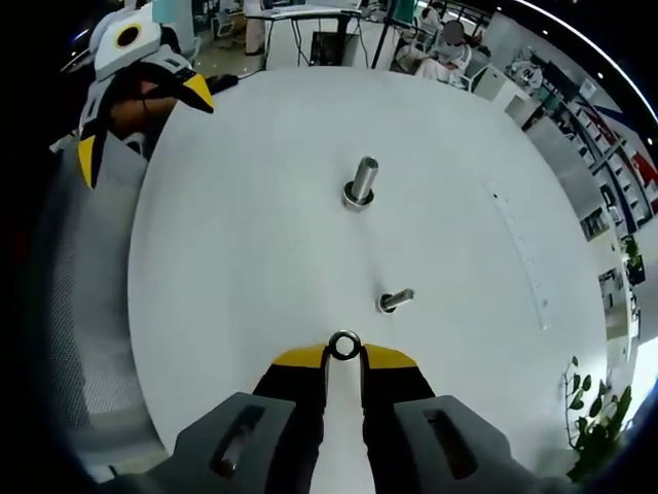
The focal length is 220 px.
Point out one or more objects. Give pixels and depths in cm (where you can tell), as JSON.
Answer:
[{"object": "small bolt", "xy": [396, 300], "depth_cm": 17.8}, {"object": "washer", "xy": [342, 345]}]

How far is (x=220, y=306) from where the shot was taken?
0.188 meters

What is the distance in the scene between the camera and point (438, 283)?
0.748ft

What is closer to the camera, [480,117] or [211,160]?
[211,160]

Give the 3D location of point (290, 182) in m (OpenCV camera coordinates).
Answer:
(-0.057, -0.083, 0.252)

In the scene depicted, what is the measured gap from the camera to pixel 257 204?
0.770 ft

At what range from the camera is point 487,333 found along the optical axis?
0.212 m

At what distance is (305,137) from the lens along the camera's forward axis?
0.946ft

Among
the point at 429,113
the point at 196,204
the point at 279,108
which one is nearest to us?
the point at 196,204

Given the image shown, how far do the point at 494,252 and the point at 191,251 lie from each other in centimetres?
39.4

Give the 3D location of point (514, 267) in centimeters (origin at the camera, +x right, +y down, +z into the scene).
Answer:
(27.7, 2.5, 25.7)

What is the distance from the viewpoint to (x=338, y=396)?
0.171 metres

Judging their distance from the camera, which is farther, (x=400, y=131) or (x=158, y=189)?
(x=400, y=131)

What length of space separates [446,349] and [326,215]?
0.202 metres

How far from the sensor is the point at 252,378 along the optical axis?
167mm

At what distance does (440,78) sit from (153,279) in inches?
86.20

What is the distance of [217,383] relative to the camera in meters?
0.158

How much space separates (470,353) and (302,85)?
1.782 ft
